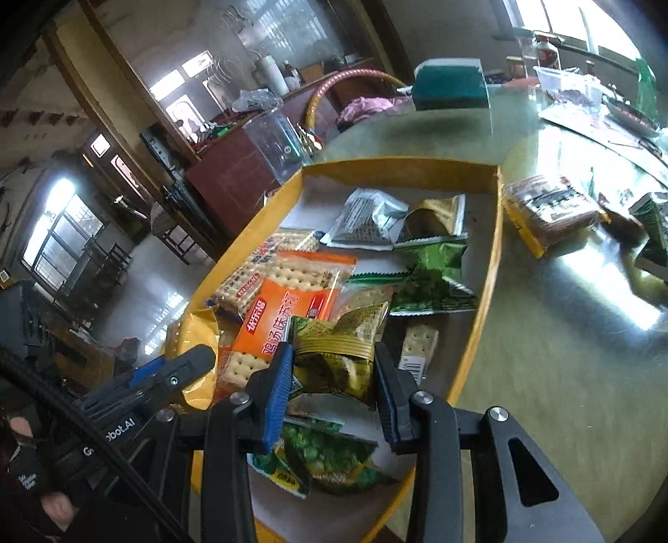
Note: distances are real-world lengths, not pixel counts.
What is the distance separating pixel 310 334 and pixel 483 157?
0.304m

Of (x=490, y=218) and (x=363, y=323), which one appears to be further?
(x=490, y=218)

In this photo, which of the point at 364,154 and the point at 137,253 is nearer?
the point at 364,154

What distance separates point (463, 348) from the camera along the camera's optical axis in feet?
0.410

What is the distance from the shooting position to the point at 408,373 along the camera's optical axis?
3.47 inches

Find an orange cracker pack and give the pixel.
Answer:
[288, 309]

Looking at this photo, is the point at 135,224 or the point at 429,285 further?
the point at 135,224

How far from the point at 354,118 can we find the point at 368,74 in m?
0.915

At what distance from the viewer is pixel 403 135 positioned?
1.161 feet

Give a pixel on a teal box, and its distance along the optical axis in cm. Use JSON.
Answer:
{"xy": [451, 84], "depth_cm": 29.9}

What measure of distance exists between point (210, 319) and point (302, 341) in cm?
8.6

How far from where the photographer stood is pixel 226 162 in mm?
991

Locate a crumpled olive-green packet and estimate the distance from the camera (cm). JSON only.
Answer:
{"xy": [338, 351], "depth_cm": 10.2}

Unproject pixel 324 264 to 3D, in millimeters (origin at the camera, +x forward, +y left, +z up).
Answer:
(185, 4, 14)

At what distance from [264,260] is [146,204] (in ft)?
14.188

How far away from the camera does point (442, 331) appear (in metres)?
0.136

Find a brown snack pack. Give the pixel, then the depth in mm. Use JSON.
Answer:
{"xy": [547, 209], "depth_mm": 143}

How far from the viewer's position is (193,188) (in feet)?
3.313

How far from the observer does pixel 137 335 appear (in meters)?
1.895

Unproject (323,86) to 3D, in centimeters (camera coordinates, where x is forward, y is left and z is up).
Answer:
(99.3, 3.6, 96.2)

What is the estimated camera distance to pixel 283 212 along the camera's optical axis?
28.1 centimetres

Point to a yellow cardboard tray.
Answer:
(484, 267)
